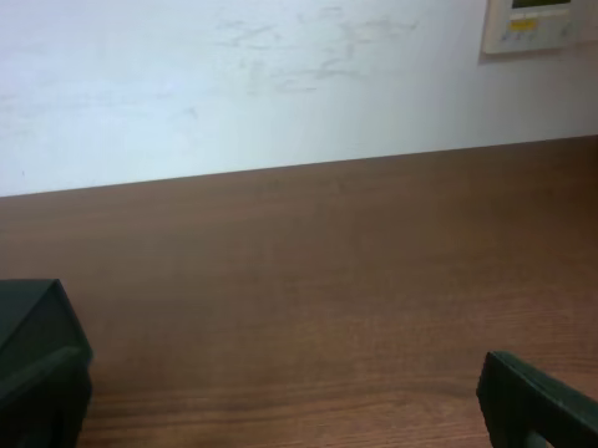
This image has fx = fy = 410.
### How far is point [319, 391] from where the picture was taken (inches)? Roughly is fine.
11

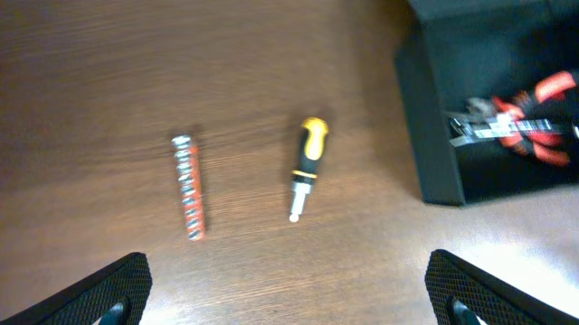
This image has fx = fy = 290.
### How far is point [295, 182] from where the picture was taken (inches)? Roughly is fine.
13

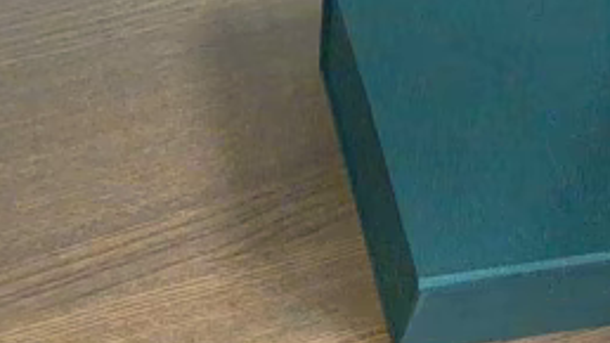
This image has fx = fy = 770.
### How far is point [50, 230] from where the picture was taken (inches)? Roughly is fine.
16

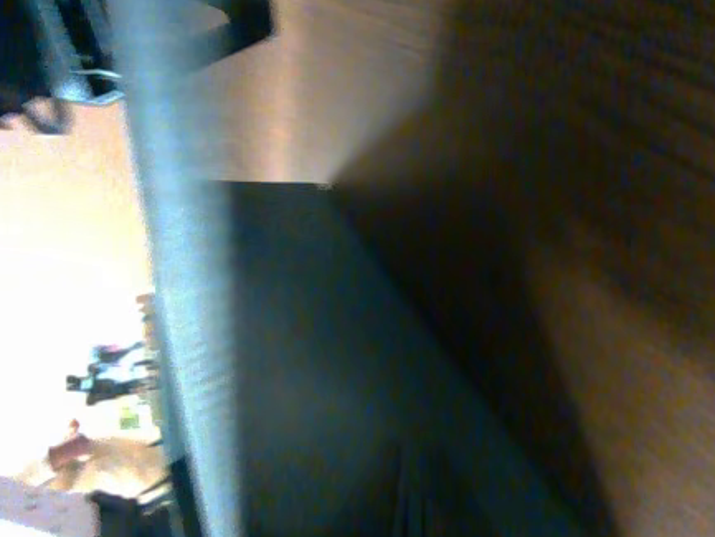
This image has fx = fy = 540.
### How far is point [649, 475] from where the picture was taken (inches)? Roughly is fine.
4

